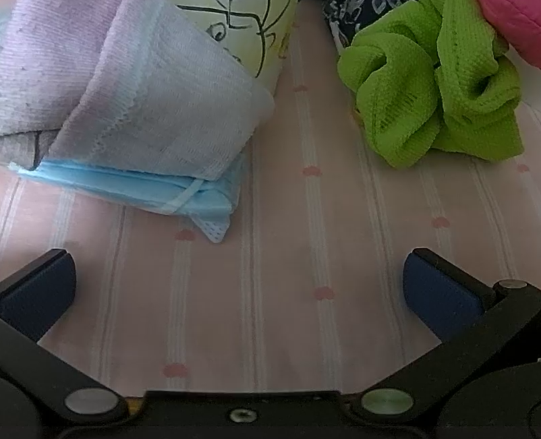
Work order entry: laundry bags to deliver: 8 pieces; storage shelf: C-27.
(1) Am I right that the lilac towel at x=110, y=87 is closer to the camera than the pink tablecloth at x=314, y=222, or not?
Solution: yes
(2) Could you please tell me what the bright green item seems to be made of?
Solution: Soft, stretchy fabric
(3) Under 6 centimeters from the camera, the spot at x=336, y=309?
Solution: no
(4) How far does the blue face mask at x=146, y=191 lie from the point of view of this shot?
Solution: 14.7 centimeters
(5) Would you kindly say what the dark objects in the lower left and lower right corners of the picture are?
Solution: They appear to be the fingers of the gripper that the camera is mounted on.
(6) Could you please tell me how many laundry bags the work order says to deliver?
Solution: The work order says to deliver 8 pieces.
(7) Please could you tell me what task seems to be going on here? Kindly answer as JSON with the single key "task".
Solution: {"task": "picking up or sorting fabric items on a cloth-covered surface"}
